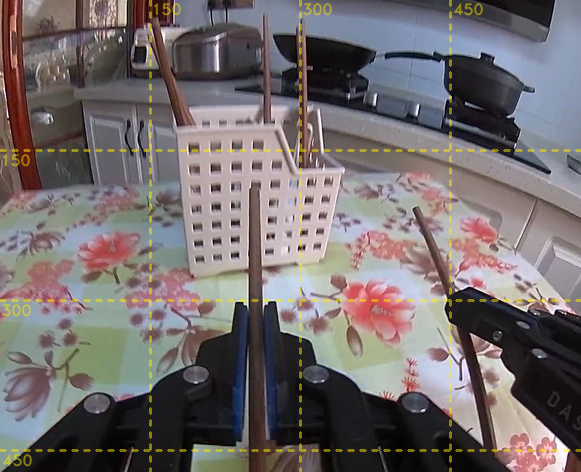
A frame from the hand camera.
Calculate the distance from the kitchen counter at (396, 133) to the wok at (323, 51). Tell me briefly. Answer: roughly 0.347m
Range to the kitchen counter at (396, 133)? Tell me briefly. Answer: Depth: 0.573m.
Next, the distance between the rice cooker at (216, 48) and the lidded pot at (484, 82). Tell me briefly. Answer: 0.810m
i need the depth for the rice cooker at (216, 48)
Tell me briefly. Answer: Maybe 0.910m.
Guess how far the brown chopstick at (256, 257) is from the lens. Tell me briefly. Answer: 0.153m from the camera.
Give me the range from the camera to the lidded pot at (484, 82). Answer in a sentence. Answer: I'd say 0.604m.
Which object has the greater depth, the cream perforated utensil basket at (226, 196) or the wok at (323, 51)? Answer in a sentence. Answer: The wok is farther.
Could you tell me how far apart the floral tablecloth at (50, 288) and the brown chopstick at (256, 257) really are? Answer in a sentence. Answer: It comes to 0.249m.
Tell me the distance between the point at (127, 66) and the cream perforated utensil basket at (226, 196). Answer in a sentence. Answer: My estimate is 1.561m.
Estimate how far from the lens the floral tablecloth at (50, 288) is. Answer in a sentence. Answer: The floral tablecloth at (50, 288) sits about 0.254m away.
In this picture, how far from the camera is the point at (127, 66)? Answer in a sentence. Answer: It's about 1.326m away.
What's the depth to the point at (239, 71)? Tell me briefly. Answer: About 1.022m from the camera.
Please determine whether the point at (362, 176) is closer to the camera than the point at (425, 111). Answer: yes
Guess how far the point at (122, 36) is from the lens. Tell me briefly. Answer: Maybe 1.216m.
